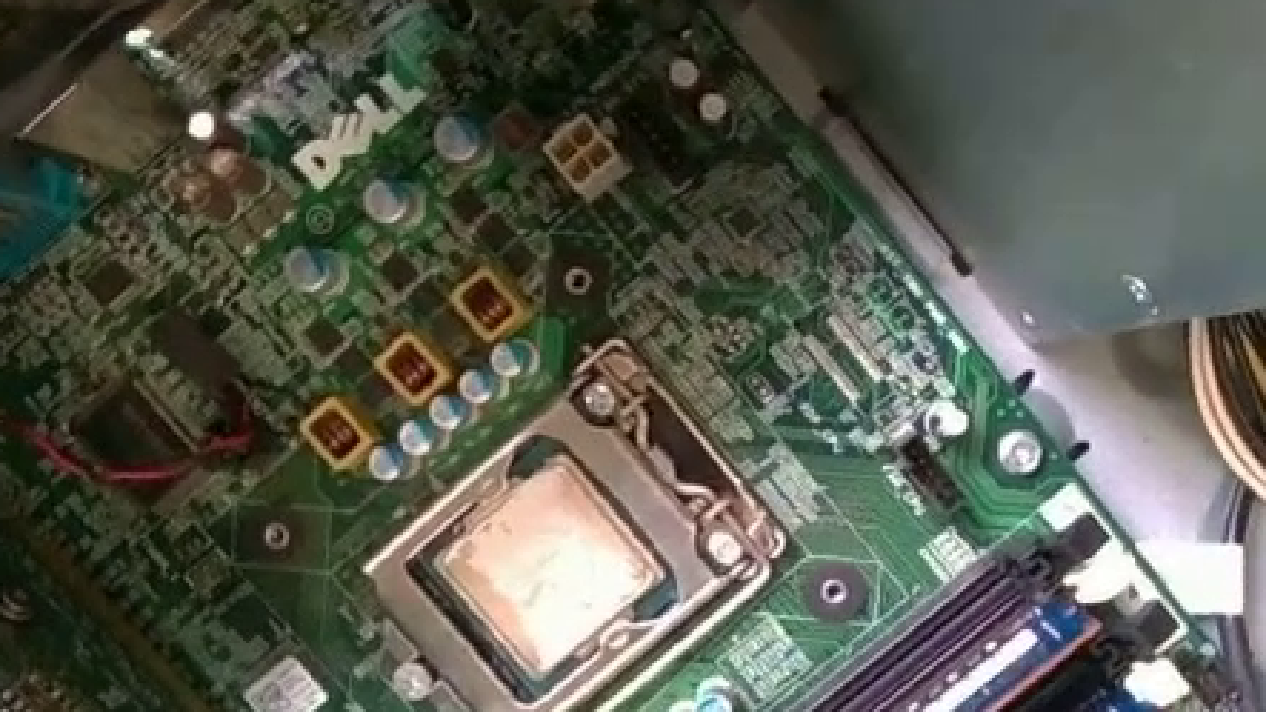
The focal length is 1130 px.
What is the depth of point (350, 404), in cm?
20.5
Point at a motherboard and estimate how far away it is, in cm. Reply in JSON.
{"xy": [504, 513], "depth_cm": 20.7}
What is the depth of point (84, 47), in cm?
15.2
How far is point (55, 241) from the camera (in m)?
0.206
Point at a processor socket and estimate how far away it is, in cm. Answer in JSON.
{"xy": [607, 539], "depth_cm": 20.7}
